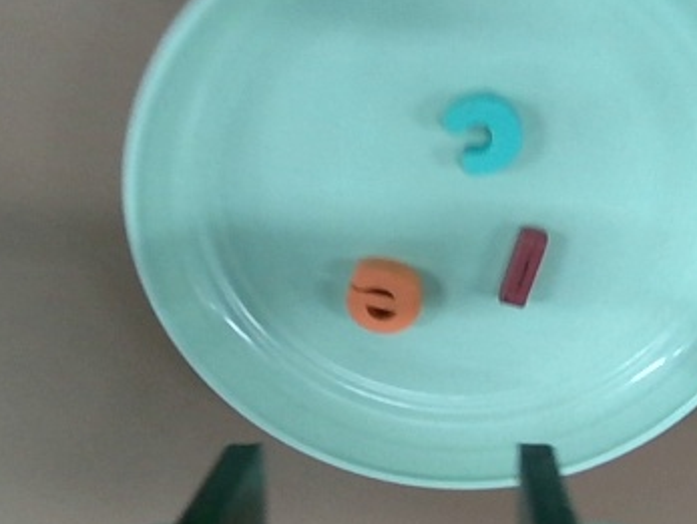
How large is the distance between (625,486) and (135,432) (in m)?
0.19

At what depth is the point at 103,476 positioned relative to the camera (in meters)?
0.33

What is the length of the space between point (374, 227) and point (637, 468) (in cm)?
14.5

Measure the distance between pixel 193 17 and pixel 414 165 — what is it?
3.13 inches

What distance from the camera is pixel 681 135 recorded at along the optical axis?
223 millimetres

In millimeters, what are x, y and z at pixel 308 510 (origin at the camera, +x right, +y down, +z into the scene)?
(-15, 100, 330)

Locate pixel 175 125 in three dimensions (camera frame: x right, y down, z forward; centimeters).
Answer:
(-5.0, -4.1, 23.4)

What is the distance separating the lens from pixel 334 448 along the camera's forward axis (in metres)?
0.28

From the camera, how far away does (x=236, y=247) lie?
0.857ft

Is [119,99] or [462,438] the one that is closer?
[119,99]

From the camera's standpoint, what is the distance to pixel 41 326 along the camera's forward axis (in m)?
0.30

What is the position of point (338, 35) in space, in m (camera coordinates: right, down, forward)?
(-0.003, -0.066, 0.225)

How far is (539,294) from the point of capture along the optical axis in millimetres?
258

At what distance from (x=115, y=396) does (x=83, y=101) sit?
117 millimetres

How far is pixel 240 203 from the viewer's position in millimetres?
255

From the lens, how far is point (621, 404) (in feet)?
0.85

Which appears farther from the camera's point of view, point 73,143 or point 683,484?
point 683,484

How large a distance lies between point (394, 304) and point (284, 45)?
91 millimetres

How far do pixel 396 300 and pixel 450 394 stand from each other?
44 millimetres

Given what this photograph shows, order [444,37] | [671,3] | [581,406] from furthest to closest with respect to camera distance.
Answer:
[581,406]
[444,37]
[671,3]

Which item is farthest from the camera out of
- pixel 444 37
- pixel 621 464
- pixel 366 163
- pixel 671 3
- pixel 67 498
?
pixel 67 498

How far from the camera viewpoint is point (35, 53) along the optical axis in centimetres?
24.8

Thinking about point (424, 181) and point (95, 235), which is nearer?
point (424, 181)
